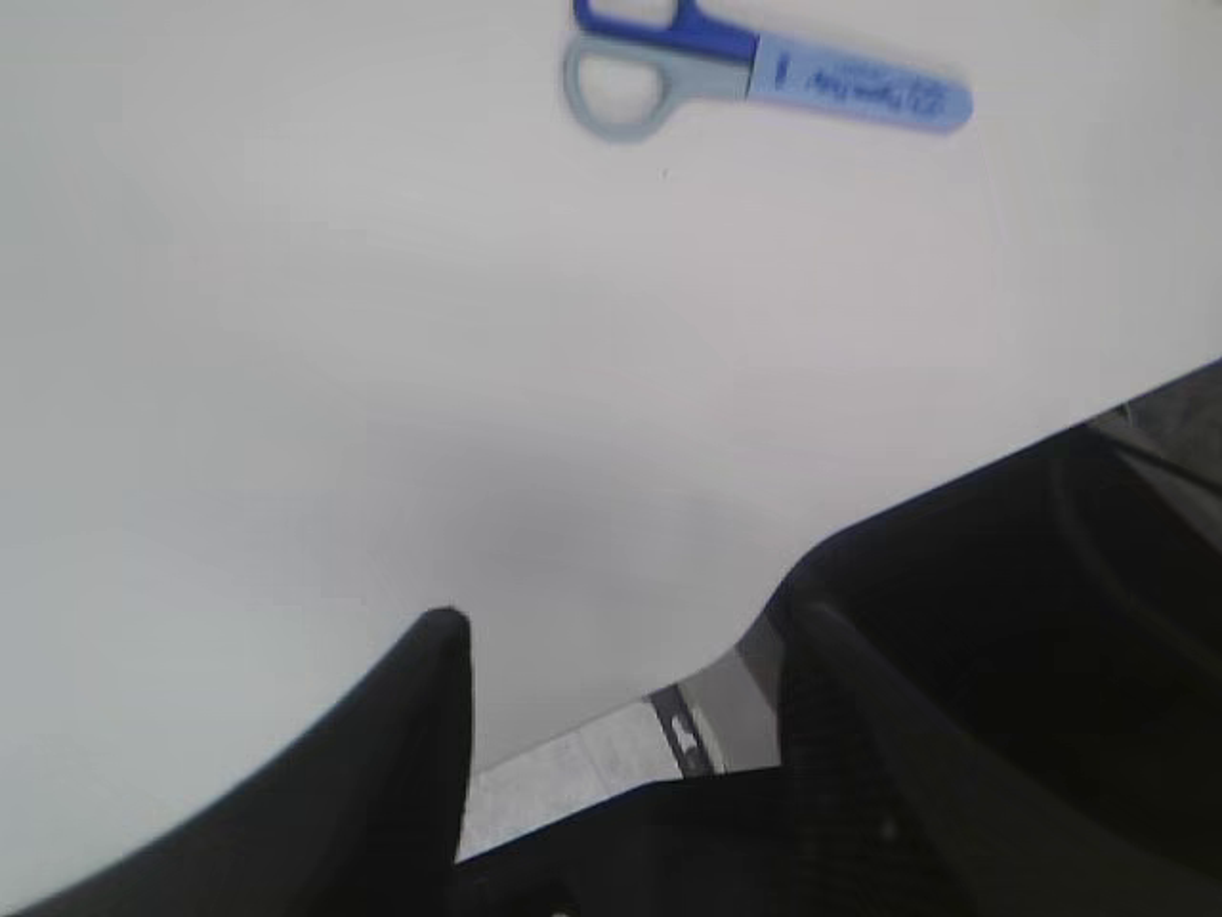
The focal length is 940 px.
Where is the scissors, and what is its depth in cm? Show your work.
Location: (701, 56)
Endpoints: (564, 70), (911, 70)
Span in the image = 911 - 564 = 347 px
True span ~ 10.2 cm
Distance from the camera = focal length * true span / span in the image = 940 * 10.2 / 347 = 27.6 cm
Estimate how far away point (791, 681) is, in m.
0.114
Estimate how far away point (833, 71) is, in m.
0.277
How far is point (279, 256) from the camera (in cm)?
28.6
